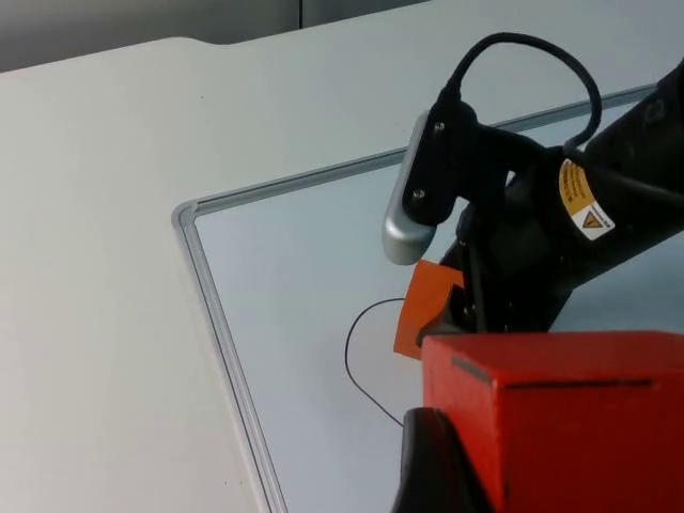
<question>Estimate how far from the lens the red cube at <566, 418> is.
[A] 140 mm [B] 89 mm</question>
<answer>B</answer>
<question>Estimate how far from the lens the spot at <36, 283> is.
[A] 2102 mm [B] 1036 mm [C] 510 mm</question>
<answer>C</answer>
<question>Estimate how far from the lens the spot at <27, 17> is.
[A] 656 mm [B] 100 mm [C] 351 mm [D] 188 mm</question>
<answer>A</answer>
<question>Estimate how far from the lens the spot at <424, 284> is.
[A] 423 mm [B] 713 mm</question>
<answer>A</answer>
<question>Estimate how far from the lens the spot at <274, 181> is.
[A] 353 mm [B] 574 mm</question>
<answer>B</answer>
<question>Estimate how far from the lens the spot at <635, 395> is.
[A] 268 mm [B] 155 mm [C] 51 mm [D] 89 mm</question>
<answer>D</answer>
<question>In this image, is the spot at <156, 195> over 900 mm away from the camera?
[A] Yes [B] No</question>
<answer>B</answer>
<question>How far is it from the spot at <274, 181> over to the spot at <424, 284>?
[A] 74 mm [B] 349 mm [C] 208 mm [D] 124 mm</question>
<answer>C</answer>
